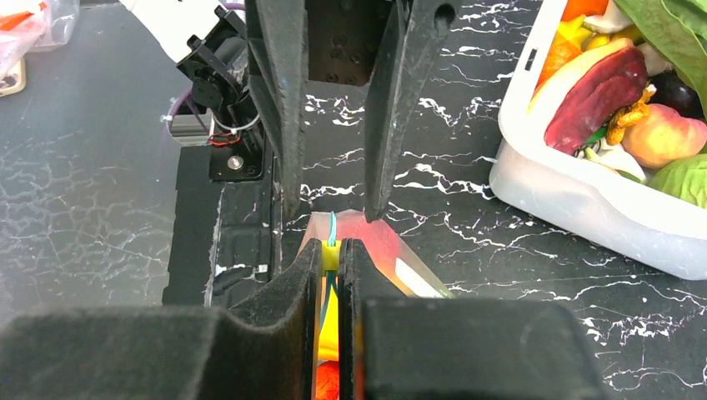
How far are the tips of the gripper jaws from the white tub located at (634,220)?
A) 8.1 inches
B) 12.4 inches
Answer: B
